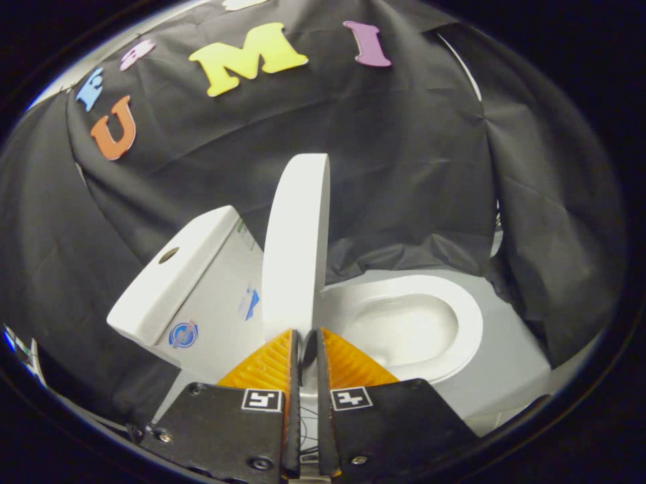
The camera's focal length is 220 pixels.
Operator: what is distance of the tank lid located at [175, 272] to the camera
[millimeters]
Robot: ~239 mm
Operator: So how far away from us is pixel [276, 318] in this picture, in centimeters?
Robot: ~13.9 cm
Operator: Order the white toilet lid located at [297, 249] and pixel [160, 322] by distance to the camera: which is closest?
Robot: the white toilet lid located at [297, 249]
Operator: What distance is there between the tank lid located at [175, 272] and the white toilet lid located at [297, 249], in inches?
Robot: ~8.1 in
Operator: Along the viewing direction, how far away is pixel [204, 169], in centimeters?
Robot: ~75.2 cm
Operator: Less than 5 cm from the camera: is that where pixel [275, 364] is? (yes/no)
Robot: no
